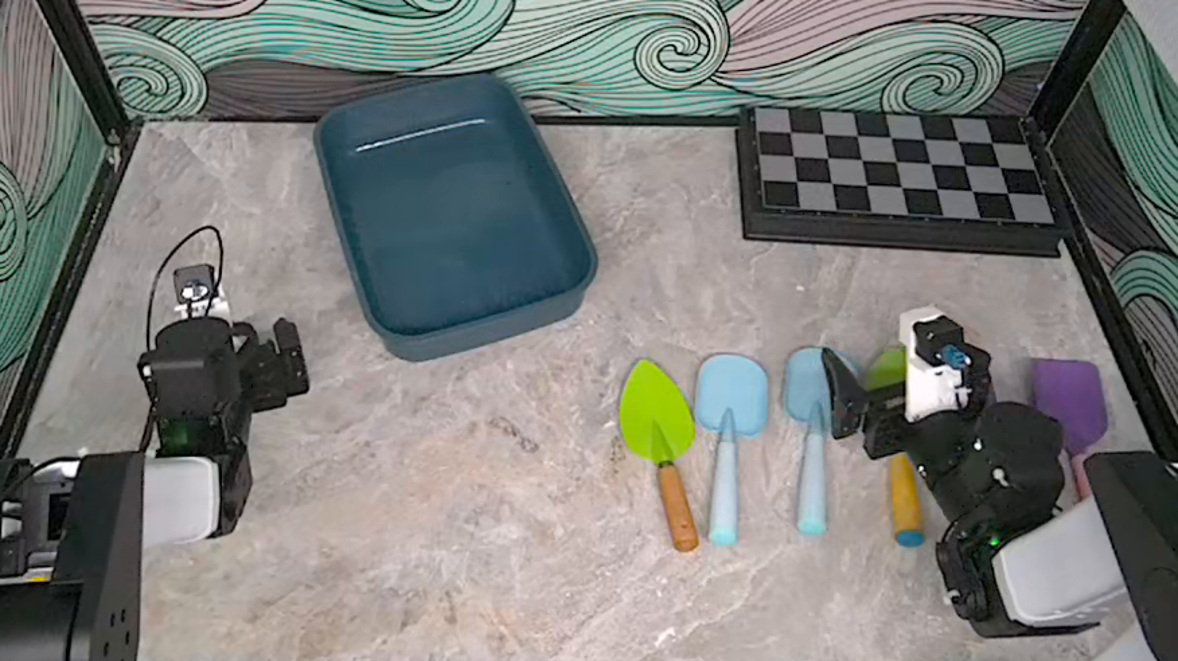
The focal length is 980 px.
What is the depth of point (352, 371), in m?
1.007
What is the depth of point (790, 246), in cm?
111.1
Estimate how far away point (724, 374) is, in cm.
99.1
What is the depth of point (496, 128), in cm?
121.1
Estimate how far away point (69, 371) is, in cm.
101.6
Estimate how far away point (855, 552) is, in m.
0.885
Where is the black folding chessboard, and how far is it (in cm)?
(878, 179), 112.5 cm
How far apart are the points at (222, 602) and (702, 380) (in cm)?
49.1
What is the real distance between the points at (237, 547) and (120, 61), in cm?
63.3
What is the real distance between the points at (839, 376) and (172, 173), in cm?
80.2
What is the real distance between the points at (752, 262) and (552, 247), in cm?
22.6
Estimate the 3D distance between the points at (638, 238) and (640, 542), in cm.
35.4
